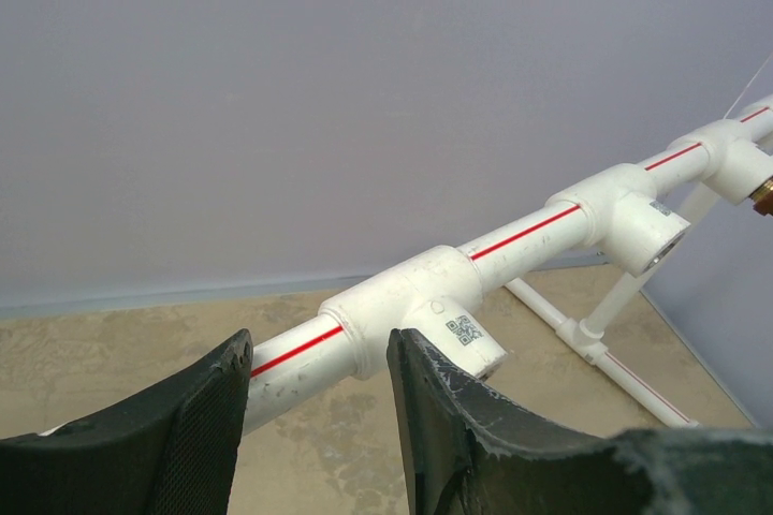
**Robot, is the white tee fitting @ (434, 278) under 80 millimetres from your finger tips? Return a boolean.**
true

